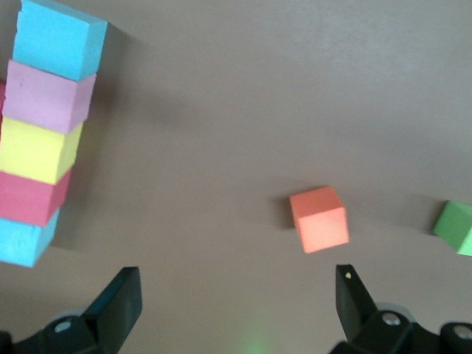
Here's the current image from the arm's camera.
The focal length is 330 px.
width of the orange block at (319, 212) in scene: 68 mm
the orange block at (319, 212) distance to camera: 433 mm
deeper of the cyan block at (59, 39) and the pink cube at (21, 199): the pink cube
